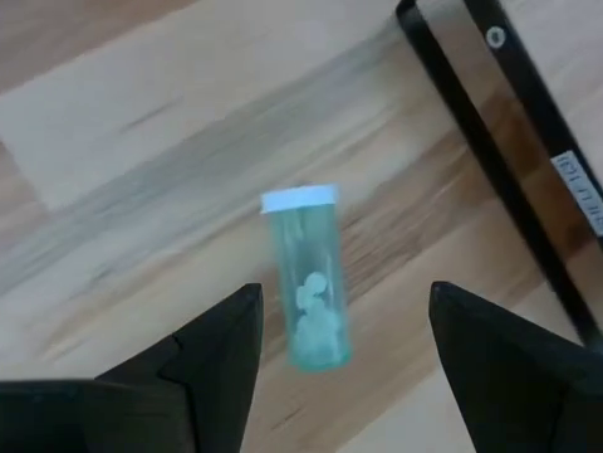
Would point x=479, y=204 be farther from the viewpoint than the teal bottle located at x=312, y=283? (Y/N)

Y

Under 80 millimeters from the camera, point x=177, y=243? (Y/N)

N

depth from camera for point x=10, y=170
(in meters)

0.140 meters

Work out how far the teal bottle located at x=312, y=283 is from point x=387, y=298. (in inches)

1.4 inches

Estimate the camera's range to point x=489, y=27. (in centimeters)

13.6 centimeters

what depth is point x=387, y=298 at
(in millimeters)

164 millimeters

